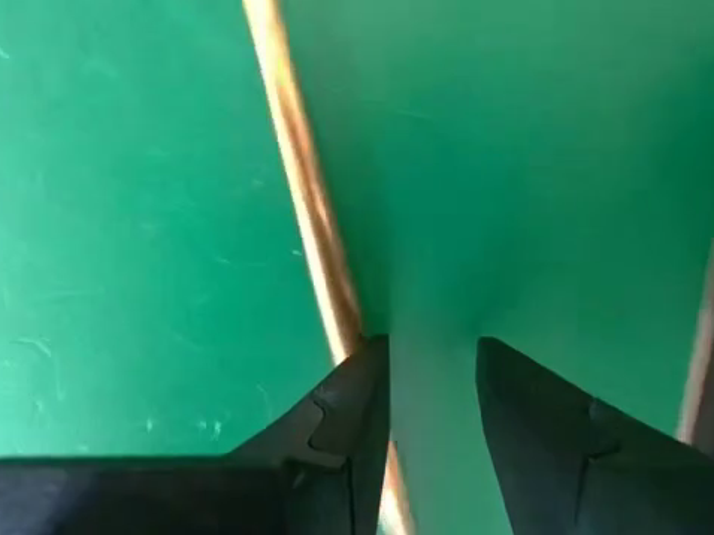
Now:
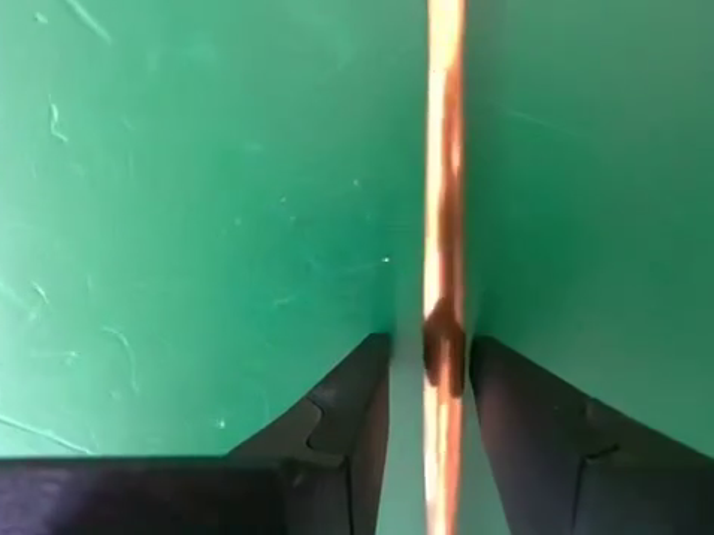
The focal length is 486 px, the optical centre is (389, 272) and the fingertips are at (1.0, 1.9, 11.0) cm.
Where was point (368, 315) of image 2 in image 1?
[288, 308]
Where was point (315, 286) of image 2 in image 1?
[229, 283]
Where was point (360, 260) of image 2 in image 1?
[271, 255]
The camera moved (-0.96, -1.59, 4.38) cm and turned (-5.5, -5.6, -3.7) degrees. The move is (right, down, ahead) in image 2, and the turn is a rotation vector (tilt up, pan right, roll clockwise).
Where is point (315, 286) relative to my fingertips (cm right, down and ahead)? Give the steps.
In image 1: (229, 283)
Lens distortion: small
Corrected for the turn = (229, 283) rotated by (5.5, 5.6, 3.7) degrees = (281, 228)
Disparity in y = 228 − 286 = -58 px
Pixels from centre = 228 − 272 = -44 px
Depth = (focal length × move down − pixels from centre × move ahead) / disparity = (486 × (-1.59) − (-44) × 4.38) / (-58) = (-772.74 − (-192.72)) / (-58) = -580.02 / (-58) = 10.0 cm
Right of the camera = (x − centre x) × depth / focal length = (315 − 389) × 10.0 / 486 = -1.5 cm
Down from the camera = (y − centre y) × depth / focal length = (286 − 272) × 10.0 / 486 = 0.3 cm
From the fingertips = (right, down, depth) − fingertips = (-1.5, 0.3, 10.0) − (1.0, 1.9, 11.0) = (-2.5, -1.6, -1.0) cm
Would closing now pinch that exact spot? no
